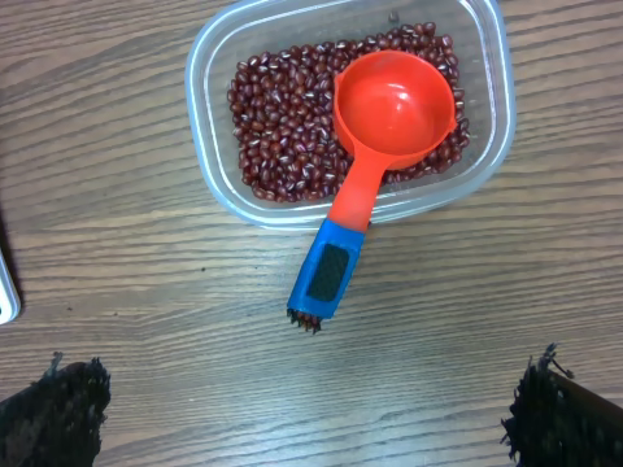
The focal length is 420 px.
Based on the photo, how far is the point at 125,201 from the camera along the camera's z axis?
0.30 metres

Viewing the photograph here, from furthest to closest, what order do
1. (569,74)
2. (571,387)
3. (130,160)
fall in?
(130,160) → (569,74) → (571,387)

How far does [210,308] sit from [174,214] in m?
0.07

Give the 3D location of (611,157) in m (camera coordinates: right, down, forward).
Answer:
(0.195, -0.049, 0.268)

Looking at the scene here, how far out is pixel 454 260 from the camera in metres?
0.29

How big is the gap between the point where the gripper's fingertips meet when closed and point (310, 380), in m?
0.22

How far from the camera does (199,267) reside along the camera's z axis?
0.30 metres

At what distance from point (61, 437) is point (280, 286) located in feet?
0.72

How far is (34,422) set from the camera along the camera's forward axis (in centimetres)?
7.2

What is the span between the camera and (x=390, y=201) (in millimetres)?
217

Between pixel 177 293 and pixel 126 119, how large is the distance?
12.8 cm

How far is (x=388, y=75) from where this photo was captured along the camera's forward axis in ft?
0.79

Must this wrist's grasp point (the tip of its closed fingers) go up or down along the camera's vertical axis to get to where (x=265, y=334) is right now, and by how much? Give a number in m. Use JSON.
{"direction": "down", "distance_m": 0.038}

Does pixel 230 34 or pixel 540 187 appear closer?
pixel 230 34

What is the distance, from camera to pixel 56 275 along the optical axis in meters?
0.31

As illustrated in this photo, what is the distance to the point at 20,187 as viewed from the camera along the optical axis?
1.011 ft

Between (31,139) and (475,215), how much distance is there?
1.042ft

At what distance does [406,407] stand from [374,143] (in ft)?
0.63

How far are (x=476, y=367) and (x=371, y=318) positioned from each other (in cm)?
8.1

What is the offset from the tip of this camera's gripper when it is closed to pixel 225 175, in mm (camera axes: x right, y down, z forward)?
(-46, -65, 129)

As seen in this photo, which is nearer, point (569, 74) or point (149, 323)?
point (569, 74)

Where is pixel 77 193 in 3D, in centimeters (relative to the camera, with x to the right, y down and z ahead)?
(-16.9, -2.9, 30.5)

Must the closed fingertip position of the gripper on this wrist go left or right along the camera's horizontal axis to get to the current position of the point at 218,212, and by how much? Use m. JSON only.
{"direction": "left", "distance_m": 0.066}

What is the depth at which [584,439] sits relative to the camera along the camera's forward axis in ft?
0.24

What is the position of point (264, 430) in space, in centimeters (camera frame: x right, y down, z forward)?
(-3.5, 14.6, 31.4)

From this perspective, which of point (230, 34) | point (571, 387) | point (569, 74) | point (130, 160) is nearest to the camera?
point (571, 387)

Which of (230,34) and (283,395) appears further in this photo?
(283,395)
